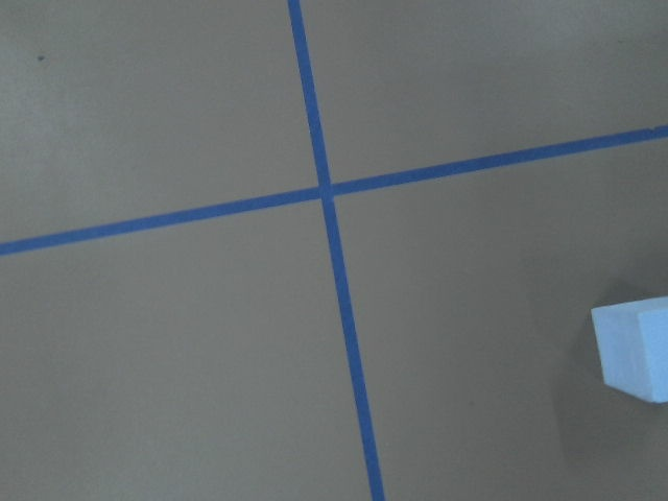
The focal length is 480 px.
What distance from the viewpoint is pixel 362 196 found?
0.396m

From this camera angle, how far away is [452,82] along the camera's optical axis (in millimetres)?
401

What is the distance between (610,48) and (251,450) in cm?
44.0

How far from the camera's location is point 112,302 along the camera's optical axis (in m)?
0.395

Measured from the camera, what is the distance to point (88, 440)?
15.31 inches

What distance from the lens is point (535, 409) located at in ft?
1.255

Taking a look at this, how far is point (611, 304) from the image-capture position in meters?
0.387

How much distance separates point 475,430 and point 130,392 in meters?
0.277

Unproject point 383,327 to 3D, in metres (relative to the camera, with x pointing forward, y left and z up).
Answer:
(0.389, -0.040, -0.060)

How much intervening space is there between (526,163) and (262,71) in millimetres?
231

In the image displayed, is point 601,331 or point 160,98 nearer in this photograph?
point 601,331

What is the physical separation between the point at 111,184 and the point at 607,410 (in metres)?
0.441

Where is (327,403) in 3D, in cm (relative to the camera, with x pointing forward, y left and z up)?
(38.6, 0.5, -12.0)

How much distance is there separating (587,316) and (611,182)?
0.364ft

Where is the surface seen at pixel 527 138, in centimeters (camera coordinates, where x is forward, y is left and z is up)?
(39.6, -15.8, 9.4)

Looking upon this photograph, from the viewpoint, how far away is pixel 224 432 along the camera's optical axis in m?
0.387

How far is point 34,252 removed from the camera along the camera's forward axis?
1.311ft

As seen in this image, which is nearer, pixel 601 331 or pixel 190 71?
pixel 601 331

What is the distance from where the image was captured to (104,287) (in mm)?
396

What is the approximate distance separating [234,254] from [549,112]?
283 mm
